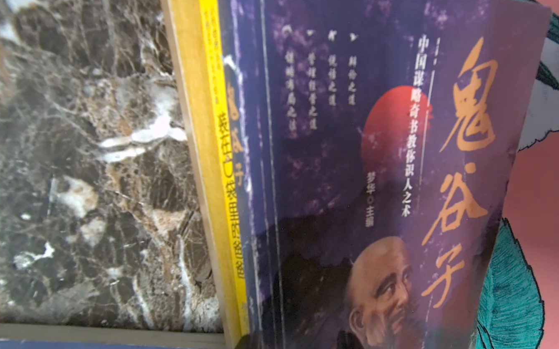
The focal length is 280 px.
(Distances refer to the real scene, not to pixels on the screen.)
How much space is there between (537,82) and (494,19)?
0.239 metres

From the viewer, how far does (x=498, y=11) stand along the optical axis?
0.365 feet

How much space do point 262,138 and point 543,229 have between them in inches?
14.63

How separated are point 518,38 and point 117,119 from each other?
17.6 centimetres

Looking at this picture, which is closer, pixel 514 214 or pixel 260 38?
pixel 260 38

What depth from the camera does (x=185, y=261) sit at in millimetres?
144

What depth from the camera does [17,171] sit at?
10.9 centimetres

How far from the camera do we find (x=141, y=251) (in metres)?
0.133

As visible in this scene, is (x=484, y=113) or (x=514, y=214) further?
(x=514, y=214)

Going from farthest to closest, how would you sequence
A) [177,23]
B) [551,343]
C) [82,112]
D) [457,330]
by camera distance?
[551,343] → [457,330] → [82,112] → [177,23]

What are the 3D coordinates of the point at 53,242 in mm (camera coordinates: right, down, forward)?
(-89, 25, 116)

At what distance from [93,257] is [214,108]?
0.271 feet

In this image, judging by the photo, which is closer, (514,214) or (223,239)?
(223,239)

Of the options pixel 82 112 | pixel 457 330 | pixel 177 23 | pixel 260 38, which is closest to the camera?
pixel 260 38

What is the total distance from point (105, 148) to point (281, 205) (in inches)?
3.23

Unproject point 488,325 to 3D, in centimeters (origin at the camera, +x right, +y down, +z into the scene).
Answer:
(29.2, 19.7, 36.1)

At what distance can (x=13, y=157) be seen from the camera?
0.353 ft

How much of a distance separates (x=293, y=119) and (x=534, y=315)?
1.386 feet

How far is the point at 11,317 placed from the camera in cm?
11.3

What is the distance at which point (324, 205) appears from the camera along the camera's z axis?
3.73 inches

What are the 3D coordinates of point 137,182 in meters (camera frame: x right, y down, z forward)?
(-0.062, 0.004, 0.129)

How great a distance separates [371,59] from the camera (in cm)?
9.2

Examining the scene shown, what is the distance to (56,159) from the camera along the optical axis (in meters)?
0.114
